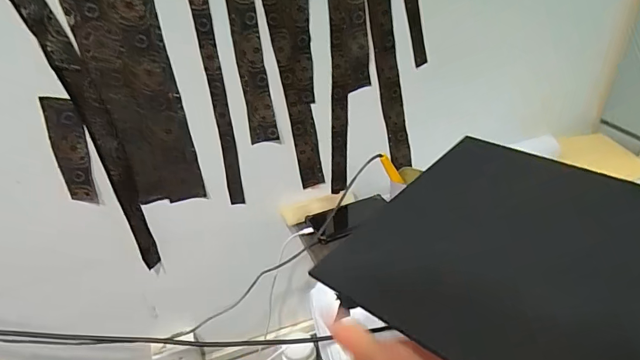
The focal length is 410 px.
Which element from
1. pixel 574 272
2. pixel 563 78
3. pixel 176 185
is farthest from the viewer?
pixel 563 78

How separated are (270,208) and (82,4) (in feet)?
1.414

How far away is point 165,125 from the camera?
0.652m

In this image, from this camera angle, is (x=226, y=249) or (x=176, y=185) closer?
(x=176, y=185)

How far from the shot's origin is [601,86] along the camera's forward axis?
888 mm

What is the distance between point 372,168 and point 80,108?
45.1 centimetres

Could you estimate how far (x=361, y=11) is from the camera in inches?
25.51

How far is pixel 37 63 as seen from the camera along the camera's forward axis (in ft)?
1.860

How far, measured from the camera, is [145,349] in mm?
848

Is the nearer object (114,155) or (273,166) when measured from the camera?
(114,155)

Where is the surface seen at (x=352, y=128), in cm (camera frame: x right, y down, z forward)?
(6.1, -9.8, 76.7)

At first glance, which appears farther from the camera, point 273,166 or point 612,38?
point 612,38

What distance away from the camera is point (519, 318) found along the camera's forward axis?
14.00 inches

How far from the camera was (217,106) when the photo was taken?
671 millimetres

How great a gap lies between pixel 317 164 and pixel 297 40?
0.233 m

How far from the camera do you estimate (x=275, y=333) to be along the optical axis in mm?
937

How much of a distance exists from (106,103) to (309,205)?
0.388 m

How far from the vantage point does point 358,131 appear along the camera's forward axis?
770 mm

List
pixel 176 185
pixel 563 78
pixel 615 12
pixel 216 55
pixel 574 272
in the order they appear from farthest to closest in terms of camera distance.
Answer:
pixel 563 78 > pixel 615 12 > pixel 176 185 > pixel 216 55 > pixel 574 272

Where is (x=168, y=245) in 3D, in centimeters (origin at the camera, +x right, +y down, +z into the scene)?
(-28.5, 12.4, 76.7)

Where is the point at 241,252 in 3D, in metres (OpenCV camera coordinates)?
(-0.152, 0.141, 0.791)

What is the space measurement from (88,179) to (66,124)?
0.090m

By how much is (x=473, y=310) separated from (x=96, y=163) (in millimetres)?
567
